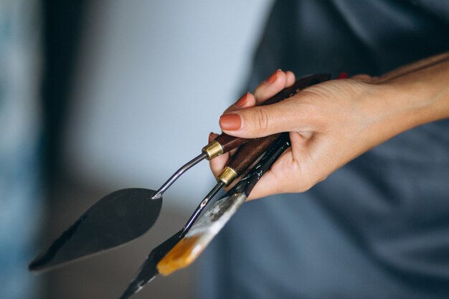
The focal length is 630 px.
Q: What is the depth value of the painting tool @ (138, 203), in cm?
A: Around 37 centimetres.
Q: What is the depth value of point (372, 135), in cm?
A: Around 44 centimetres.
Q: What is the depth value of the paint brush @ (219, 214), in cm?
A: Around 35 centimetres.
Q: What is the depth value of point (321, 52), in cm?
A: Around 53 centimetres.
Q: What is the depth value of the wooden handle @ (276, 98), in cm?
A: Around 42 centimetres.
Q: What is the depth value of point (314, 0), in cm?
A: Around 52 centimetres.
